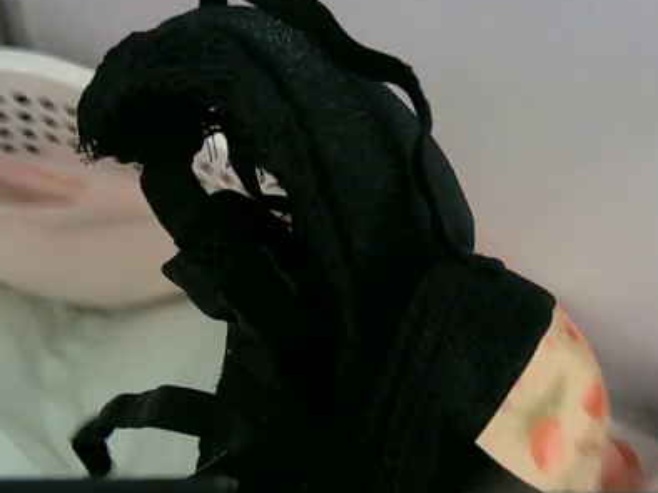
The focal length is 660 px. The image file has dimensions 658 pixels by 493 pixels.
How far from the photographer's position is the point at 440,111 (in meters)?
0.264

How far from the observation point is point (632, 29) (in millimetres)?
200

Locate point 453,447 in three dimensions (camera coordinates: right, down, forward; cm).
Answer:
(1.4, 2.3, 7.4)

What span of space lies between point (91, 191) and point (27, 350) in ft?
0.224

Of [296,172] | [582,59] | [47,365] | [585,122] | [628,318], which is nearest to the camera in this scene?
[296,172]

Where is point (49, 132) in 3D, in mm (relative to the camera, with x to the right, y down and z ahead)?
(-123, -50, 299)

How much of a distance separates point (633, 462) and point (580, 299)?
0.363 ft

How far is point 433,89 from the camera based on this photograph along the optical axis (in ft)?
0.839

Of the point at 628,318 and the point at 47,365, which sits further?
the point at 628,318

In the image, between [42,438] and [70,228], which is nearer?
[42,438]

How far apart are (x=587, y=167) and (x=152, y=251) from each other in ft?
0.604

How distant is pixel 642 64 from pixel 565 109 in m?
0.033

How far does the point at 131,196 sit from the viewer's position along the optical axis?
0.281 meters

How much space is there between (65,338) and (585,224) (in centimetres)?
23.0

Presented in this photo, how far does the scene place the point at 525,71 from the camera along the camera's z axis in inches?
9.07

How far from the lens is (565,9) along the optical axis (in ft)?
0.669

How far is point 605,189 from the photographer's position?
263mm

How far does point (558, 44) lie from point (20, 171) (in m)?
0.214

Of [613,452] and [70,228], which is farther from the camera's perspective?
[613,452]

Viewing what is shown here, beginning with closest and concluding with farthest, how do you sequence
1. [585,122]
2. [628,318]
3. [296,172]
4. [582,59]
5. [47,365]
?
[296,172]
[582,59]
[585,122]
[47,365]
[628,318]

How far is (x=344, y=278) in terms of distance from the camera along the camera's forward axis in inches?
3.29

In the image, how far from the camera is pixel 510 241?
0.320m

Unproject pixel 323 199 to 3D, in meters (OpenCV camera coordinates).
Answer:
(-0.001, -0.006, 0.086)
